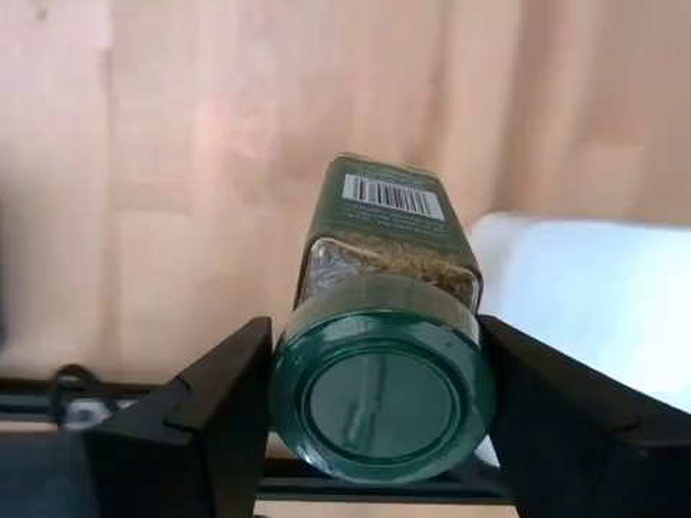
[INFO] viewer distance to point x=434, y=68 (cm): 28.0
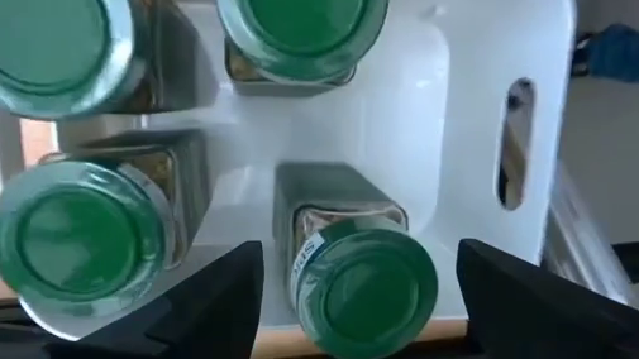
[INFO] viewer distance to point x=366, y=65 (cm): 22.0
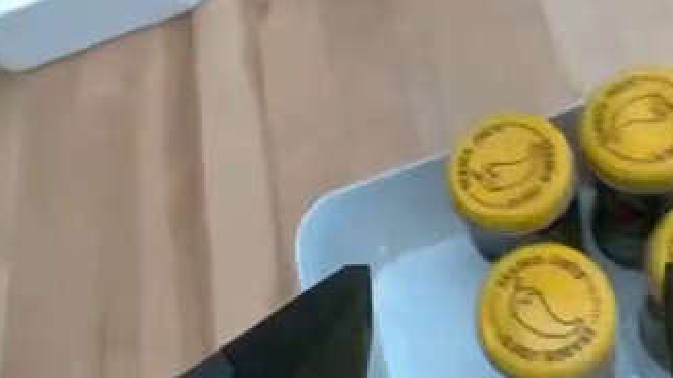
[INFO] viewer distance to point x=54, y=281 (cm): 45.3
